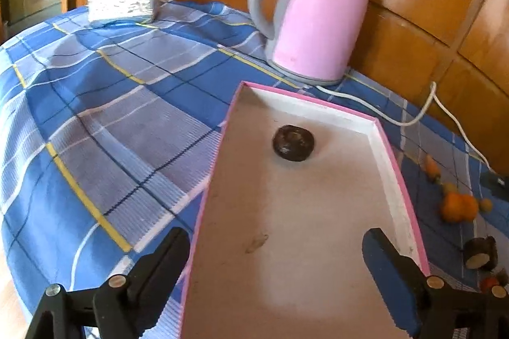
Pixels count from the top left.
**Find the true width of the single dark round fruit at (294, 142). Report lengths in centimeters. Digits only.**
4

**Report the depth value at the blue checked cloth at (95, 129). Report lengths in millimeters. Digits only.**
216

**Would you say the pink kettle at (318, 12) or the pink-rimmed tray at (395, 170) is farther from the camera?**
pink kettle

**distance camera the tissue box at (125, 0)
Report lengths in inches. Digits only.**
15

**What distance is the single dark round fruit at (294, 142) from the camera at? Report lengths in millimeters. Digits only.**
246

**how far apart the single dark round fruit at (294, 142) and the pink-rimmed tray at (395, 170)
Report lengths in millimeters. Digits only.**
119

